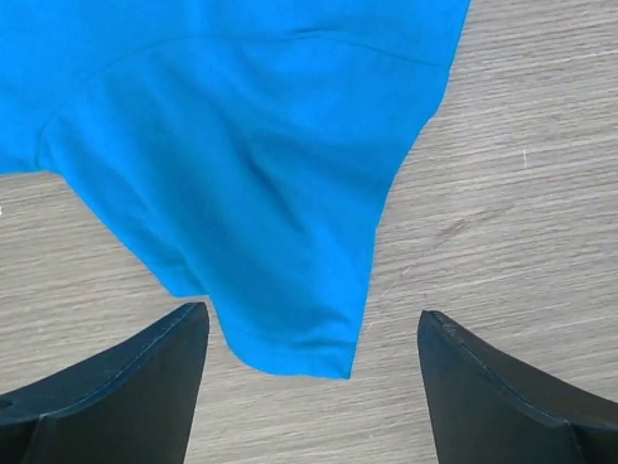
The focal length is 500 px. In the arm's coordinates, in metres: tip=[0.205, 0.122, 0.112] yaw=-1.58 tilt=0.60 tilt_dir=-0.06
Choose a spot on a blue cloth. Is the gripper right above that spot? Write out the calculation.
Blue cloth: pixel (235, 110)
Going straight down, the gripper lands at: (307, 247)
Offset right in the picture ~ -0.033 m
Offset up in the picture ~ 0.064 m
Picture right, in the arm's axes = (cos(yaw), sin(yaw)) = (cos(-1.58), sin(-1.58)) = (-0.009, -1.000)
Picture up, in the arm's axes = (-sin(yaw), cos(yaw)) = (1.000, -0.009)
Move = offset right * picture right + offset up * picture up = -0.033 * (-0.009, -1.000) + 0.064 * (1.000, -0.009) = (0.064, 0.032) m
Target = tip + move = (0.205, 0.122) + (0.064, 0.032) = (0.269, 0.154) m
Distance to move = sqrt(0.064**2 + 0.032**2) = 0.072 m
Lined up (within 0.02 m)? 0.072 >= 0.02, so no
